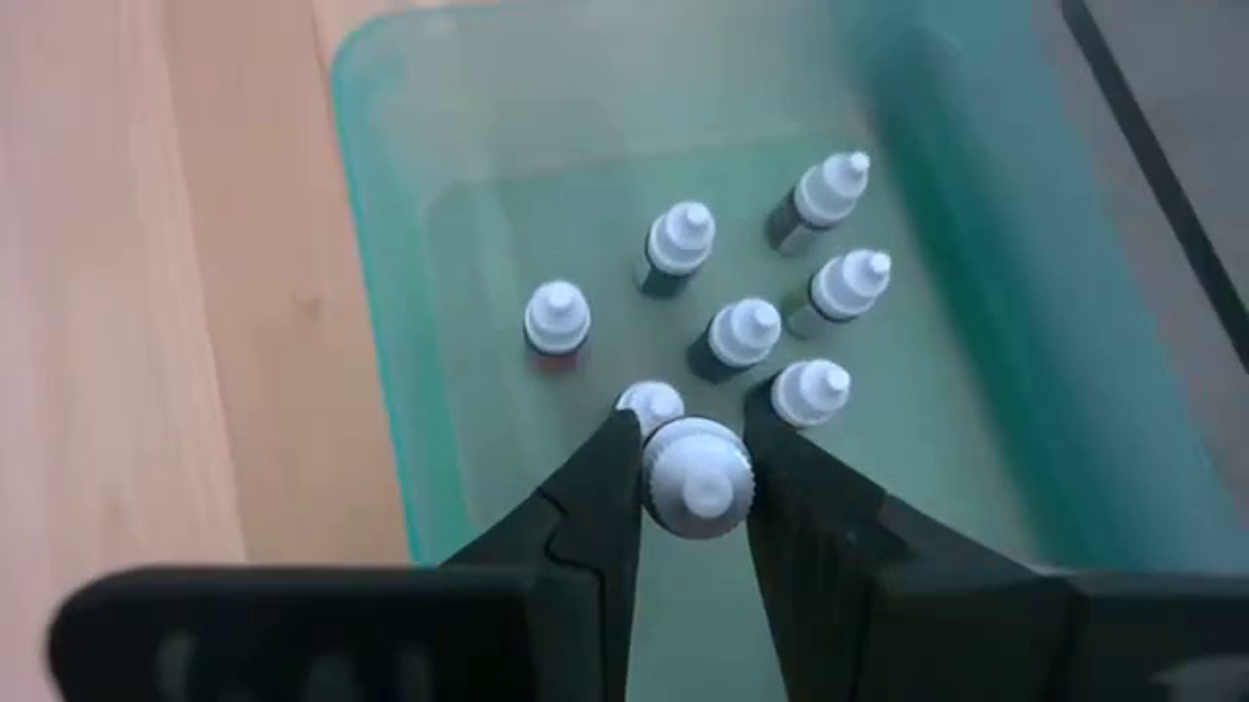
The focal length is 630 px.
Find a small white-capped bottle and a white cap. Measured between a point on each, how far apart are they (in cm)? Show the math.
Small white-capped bottle: at (822, 201), depth ≈ 18.8 cm
White cap: at (557, 311), depth ≈ 15.6 cm
Offset across the image ≈ 8.3 cm
Depth offset = 18.8 - 15.6 = 3.2 cm
Total distance = √(offset across the image² + depth offset²) = √(8.3² + 3.2²) = 8.9 cm
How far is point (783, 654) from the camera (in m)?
0.085
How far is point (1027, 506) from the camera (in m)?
0.204
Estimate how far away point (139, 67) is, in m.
0.202
